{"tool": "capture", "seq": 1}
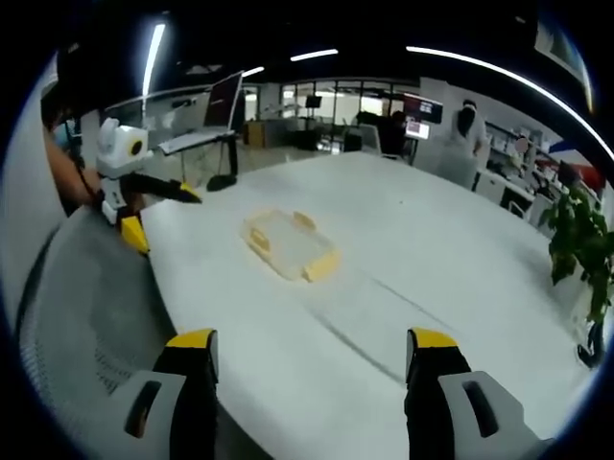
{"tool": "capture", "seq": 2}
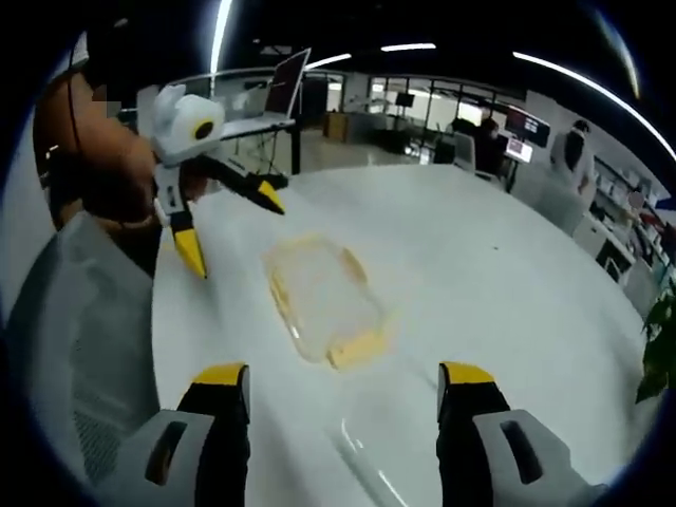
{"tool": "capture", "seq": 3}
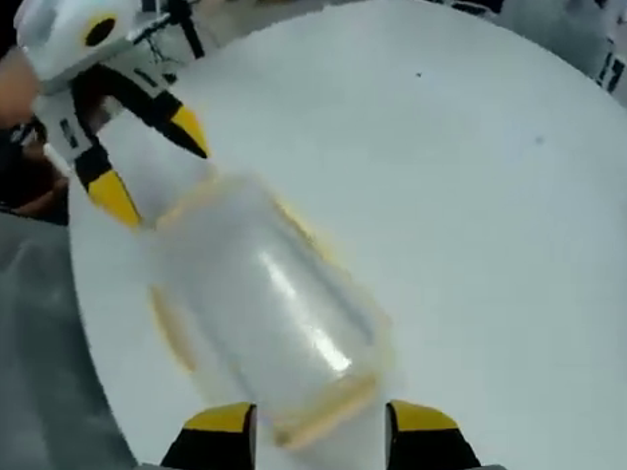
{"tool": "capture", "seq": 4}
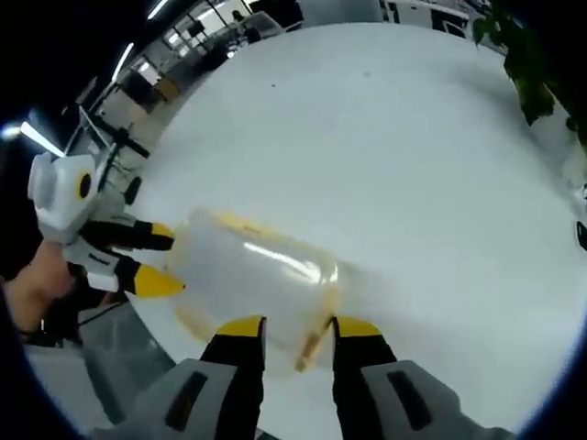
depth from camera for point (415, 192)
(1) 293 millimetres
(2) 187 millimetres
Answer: (2) 187 millimetres
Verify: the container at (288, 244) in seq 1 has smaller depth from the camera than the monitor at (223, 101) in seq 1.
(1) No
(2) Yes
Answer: (2) Yes
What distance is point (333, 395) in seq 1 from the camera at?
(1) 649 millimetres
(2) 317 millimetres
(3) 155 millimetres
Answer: (3) 155 millimetres
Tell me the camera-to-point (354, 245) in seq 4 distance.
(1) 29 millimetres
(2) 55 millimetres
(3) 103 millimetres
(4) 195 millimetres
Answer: (4) 195 millimetres
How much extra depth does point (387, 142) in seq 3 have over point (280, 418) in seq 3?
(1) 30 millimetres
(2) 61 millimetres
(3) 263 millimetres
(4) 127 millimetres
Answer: (4) 127 millimetres
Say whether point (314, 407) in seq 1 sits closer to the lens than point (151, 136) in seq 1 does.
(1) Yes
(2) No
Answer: (1) Yes
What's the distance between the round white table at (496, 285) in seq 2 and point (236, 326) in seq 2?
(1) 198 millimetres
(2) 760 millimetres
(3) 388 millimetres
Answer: (3) 388 millimetres
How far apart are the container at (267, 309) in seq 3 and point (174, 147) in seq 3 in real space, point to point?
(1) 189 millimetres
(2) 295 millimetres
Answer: (2) 295 millimetres
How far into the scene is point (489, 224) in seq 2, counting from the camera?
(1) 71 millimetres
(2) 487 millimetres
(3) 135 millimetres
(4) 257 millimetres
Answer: (2) 487 millimetres
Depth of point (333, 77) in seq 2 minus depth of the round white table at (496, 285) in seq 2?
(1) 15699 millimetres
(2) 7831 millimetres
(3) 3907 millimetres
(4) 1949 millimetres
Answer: (3) 3907 millimetres
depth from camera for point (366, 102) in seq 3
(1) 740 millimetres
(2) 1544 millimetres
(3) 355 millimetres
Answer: (3) 355 millimetres
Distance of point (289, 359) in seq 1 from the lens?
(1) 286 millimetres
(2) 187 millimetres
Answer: (2) 187 millimetres
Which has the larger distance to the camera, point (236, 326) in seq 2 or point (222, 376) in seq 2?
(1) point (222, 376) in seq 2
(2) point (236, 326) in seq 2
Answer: (2) point (236, 326) in seq 2
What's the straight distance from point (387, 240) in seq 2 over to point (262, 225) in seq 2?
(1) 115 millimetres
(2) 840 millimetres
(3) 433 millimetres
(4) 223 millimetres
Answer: (4) 223 millimetres
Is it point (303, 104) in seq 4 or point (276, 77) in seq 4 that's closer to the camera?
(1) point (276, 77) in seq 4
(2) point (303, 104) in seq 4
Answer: (2) point (303, 104) in seq 4
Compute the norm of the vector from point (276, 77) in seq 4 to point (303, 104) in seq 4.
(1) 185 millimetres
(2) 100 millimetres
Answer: (1) 185 millimetres
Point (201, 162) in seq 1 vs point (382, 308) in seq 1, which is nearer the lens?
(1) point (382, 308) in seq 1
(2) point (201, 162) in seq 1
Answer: (1) point (382, 308) in seq 1
